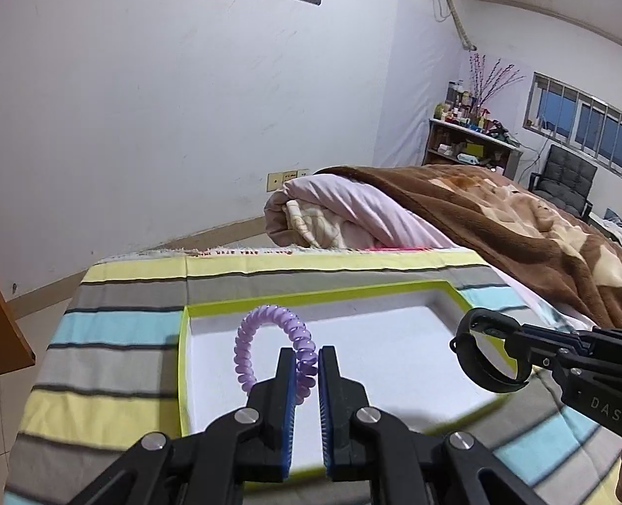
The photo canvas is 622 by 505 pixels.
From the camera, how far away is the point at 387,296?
30.7 centimetres

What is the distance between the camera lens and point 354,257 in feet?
1.327

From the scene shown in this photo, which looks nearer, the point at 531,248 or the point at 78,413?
the point at 78,413

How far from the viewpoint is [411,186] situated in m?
0.715

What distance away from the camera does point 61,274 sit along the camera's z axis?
0.906 metres

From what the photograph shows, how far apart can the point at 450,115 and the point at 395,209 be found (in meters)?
2.109

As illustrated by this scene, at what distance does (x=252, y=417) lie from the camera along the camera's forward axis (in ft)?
0.236

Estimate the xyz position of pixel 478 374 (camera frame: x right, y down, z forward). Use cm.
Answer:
(10.1, 7.0, 15.1)

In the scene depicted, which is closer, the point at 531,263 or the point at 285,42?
the point at 531,263

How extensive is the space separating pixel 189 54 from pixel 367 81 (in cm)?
104.7

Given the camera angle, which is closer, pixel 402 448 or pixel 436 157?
pixel 402 448

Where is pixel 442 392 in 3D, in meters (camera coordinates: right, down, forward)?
(0.116, 0.120, 0.226)

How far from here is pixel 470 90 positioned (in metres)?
2.153

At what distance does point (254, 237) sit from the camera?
4.852ft

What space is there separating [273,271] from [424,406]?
22.4 centimetres

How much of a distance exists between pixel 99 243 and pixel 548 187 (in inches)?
112.15

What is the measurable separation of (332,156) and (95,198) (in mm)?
1224

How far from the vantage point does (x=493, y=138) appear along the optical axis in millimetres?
1928

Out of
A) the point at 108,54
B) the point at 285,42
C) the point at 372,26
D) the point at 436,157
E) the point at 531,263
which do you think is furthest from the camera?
the point at 436,157

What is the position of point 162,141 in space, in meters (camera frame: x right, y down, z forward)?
(-0.561, -0.433, 1.004)

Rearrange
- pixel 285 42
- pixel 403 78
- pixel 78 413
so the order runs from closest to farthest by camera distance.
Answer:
pixel 78 413
pixel 285 42
pixel 403 78

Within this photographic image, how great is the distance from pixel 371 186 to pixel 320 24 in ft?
3.550

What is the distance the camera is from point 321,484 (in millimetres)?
154
